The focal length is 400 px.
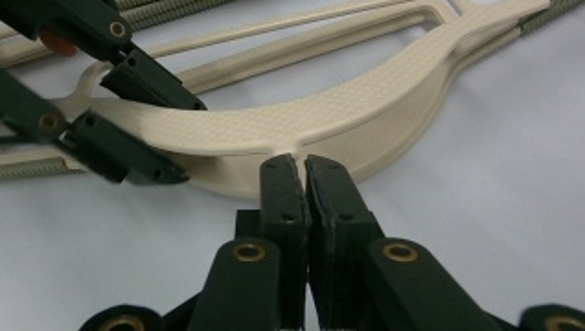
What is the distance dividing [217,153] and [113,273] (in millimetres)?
80

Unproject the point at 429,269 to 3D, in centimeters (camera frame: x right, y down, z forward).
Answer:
(2.2, 1.7, 6.7)

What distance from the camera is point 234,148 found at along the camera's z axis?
10.7 centimetres

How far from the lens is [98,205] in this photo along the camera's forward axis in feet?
0.535

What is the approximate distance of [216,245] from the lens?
0.153 m

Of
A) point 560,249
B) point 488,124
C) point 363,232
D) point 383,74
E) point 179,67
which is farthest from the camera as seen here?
point 179,67

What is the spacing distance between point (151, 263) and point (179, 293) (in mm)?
17

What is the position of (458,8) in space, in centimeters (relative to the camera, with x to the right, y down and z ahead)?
(7.3, -7.0, 18.2)

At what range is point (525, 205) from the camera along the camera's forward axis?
15.1 centimetres

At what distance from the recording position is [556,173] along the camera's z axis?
155 mm

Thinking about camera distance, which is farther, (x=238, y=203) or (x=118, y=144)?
(x=238, y=203)

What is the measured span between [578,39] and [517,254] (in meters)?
0.101

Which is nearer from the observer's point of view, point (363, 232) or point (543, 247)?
point (363, 232)

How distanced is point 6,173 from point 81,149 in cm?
7.5

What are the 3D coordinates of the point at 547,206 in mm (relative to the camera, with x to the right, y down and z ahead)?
(91, 15, 150)

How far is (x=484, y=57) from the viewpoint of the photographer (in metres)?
0.178

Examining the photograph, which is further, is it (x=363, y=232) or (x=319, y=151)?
(x=319, y=151)

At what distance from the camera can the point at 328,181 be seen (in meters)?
0.089

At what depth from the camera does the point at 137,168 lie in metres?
0.122

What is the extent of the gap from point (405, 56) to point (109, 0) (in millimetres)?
100

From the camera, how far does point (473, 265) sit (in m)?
0.144

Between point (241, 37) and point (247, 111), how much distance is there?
9.2 centimetres

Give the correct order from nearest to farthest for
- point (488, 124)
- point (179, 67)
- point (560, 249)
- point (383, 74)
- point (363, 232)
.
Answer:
point (363, 232) → point (383, 74) → point (560, 249) → point (488, 124) → point (179, 67)
